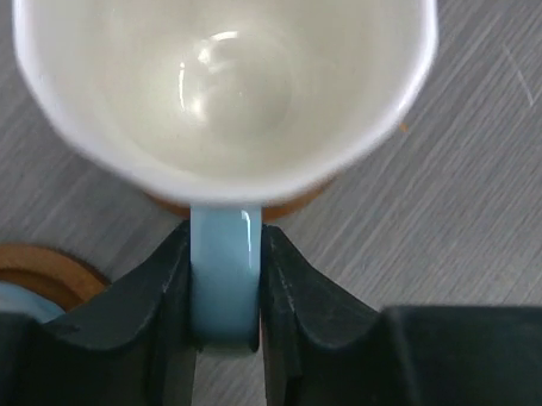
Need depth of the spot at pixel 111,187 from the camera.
21.2 centimetres.
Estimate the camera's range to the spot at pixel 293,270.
10.6 centimetres.
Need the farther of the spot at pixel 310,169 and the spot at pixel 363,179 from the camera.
The spot at pixel 363,179.
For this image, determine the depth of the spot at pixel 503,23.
21.9 centimetres.
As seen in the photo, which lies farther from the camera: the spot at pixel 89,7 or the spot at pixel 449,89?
The spot at pixel 449,89.
